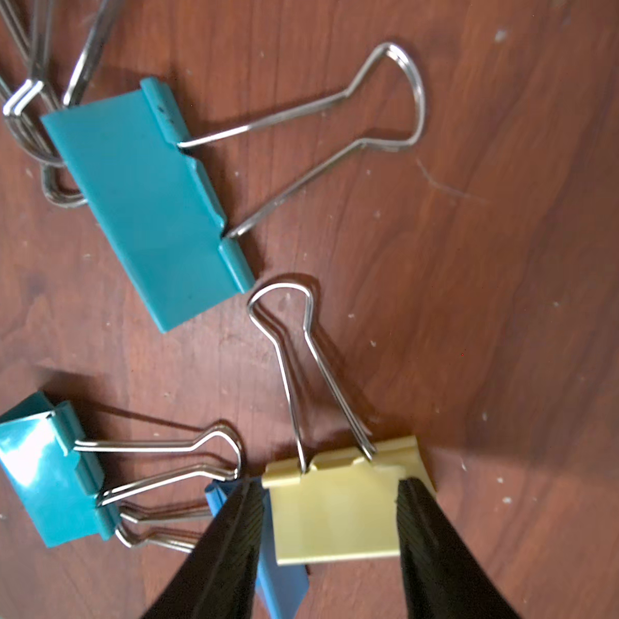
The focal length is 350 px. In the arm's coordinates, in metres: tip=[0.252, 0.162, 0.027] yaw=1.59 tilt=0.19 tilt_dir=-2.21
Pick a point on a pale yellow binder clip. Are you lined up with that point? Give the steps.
Pale yellow binder clip: pixel (332, 499)
Where the gripper would land: (341, 468)
Gap right in the picture ≈ -0.001 m
Gap up in the picture ≈ -0.008 m
Picture right, in the arm's axes = (cos(yaw), sin(yaw)) = (cos(1.59), sin(1.59)) = (-0.019, 1.000)
Picture up, in the arm's axes = (-sin(yaw), cos(yaw)) = (-1.000, -0.019)
Move = gap right × picture right + gap up × picture up = -0.001 × (-0.019, 1.000) + (-0.008) × (-1.000, -0.019) = (0.008, -0.001) m
Goal = tip + move = (0.252, 0.162) + (0.008, -0.001) = (0.260, 0.161) m
Distance to move = √(0.008² + (-0.001)²) = 0.008 m
Lined up (within 0.02 m)? 0.008 < 0.02, so yes
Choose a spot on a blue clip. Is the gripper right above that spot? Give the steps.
Blue clip: pixel (281, 583)
Where the gripper would land: (341, 468)
Gap right in the picture ≈ -0.019 m
Gap up in the picture ≈ -0.045 m
Picture right, in the arm's axes = (cos(yaw), sin(yaw)) = (cos(1.59), sin(1.59)) = (-0.019, 1.000)
Picture up, in the arm's axes = (-sin(yaw), cos(yaw)) = (-1.000, -0.019)
Move = gap right × picture right + gap up × picture up = -0.019 × (-0.019, 1.000) + (-0.045) × (-1.000, -0.019) = (0.045, -0.018) m
Goal = tip + move = (0.252, 0.162) + (0.045, -0.018) = (0.297, 0.144) m
Distance to move = √(0.045² + (-0.018)²) = 0.048 m
Lined up (within 0.02 m)? 0.048 ≥ 0.02, so no
